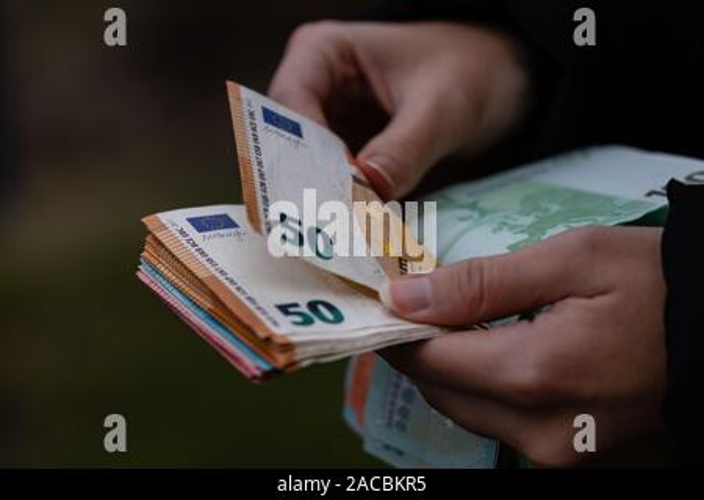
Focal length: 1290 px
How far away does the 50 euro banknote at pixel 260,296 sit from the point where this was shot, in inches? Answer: Approximately 18.1 inches.
